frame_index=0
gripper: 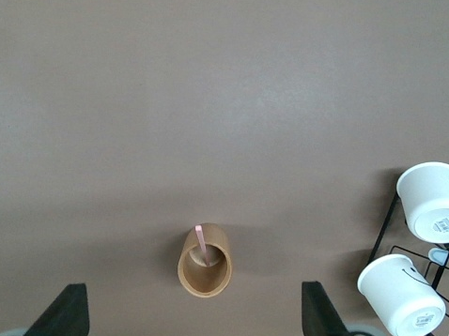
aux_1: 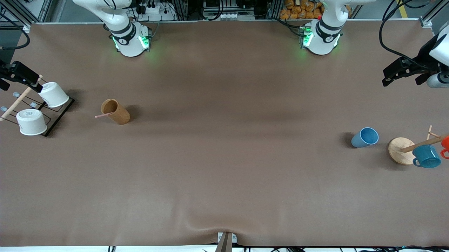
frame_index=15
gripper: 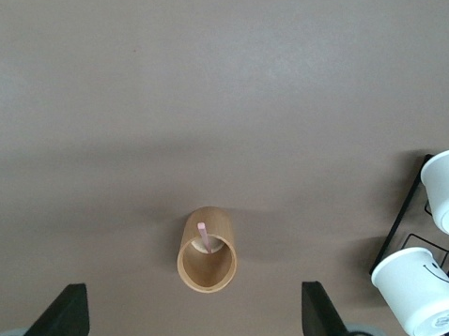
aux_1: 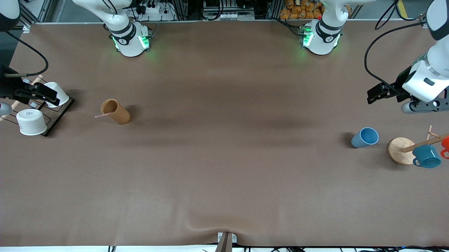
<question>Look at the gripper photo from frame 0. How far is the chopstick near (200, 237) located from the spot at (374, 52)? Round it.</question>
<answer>Around 44 cm, point to point.</answer>
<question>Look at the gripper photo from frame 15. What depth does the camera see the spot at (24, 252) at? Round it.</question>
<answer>Maybe 60 cm.</answer>
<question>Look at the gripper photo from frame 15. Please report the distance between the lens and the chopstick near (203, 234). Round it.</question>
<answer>Maybe 47 cm.</answer>
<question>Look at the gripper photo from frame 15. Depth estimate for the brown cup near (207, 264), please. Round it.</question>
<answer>Maybe 56 cm.</answer>
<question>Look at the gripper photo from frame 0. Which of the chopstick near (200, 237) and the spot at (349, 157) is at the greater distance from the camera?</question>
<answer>The spot at (349, 157) sits farther back.</answer>
